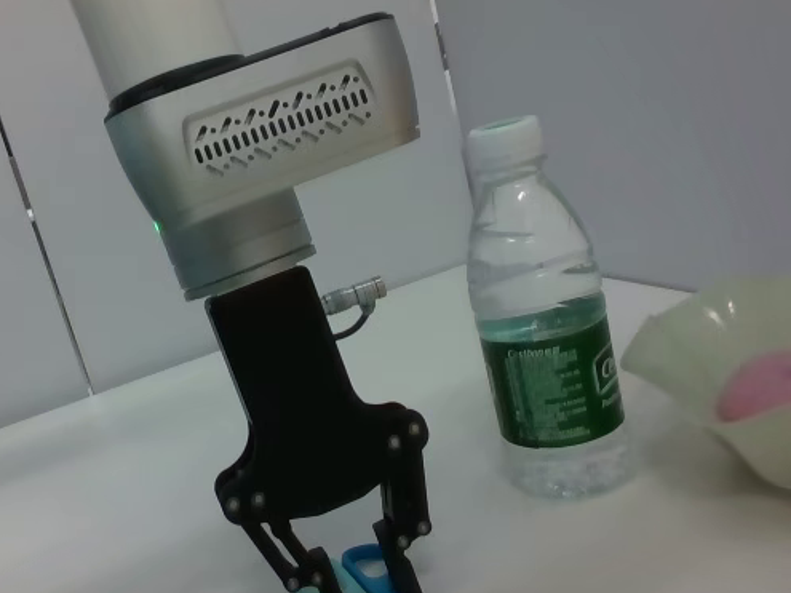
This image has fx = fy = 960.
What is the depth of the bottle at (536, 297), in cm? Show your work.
Actual size ≈ 17.8 cm
Endpoints: (499, 123), (580, 495)
Apparent size = √((580 − 499)² + (495 − 123)²) = 381 px
Depth = focal length × actual size / apparent size = 960 × 17.8 / 381 = 44.9 cm
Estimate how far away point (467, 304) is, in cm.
81.7
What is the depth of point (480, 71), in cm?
85.5
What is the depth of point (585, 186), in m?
0.769
